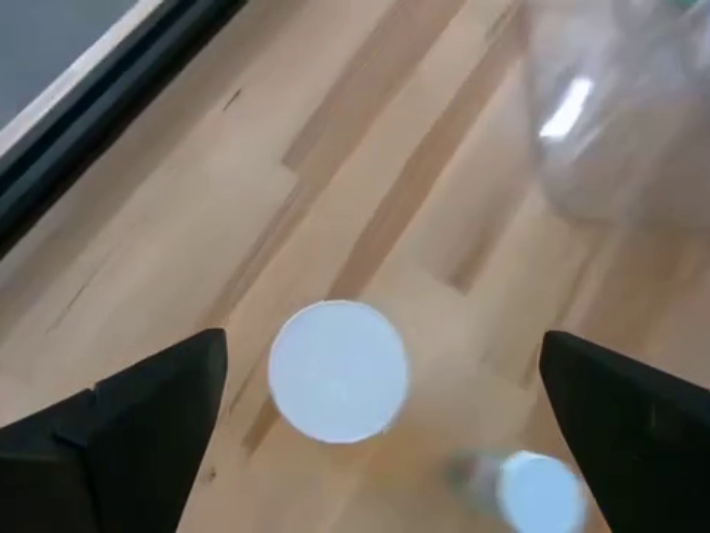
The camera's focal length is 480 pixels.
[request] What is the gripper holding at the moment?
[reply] Nothing
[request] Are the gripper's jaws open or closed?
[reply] Open
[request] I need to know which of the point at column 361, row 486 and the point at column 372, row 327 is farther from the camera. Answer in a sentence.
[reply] Depth comparison of the point at column 361, row 486 and the point at column 372, row 327: the farther is the point at column 361, row 486.
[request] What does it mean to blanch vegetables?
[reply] Boil them briefly, then cool in ice water
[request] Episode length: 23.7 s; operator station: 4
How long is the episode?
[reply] The episode is 23.7 s long.
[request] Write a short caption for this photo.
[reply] Gripper above white-topped items on a wooden surface
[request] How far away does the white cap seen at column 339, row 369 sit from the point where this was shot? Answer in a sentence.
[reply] Looking through the camera, the white cap seen at column 339, row 369 is about 14.8 centimetres away.
